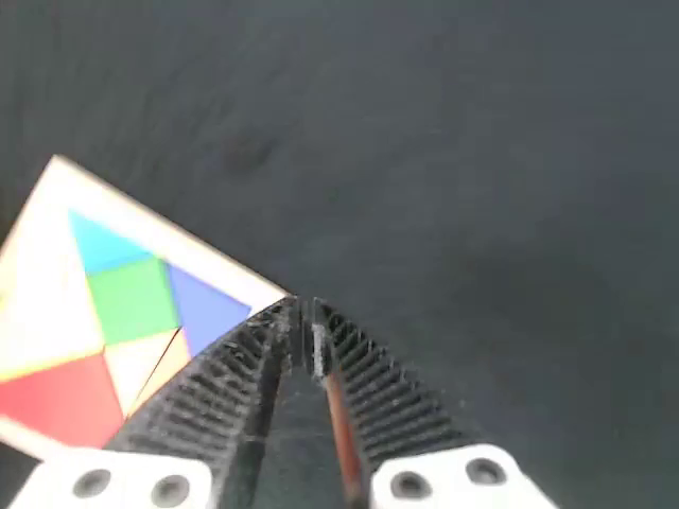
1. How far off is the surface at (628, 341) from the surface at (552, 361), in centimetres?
4.5 cm.
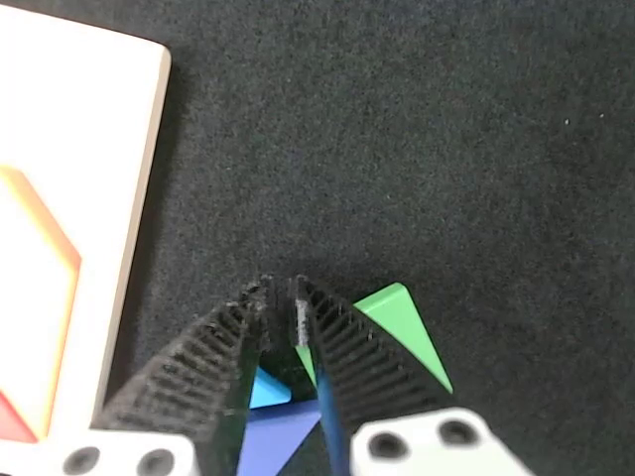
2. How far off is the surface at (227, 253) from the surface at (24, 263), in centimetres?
5.2 cm.
